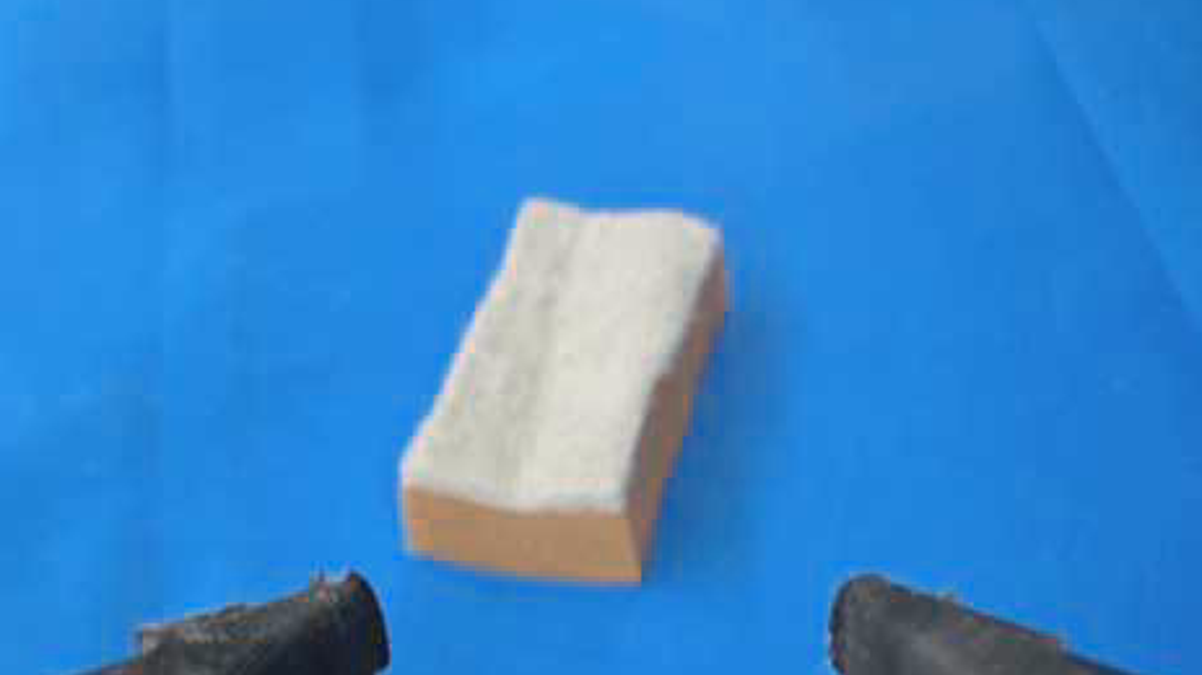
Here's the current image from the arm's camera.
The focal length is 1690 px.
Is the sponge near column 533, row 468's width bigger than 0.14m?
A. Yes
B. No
B
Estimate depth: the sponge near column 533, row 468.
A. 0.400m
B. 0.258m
A
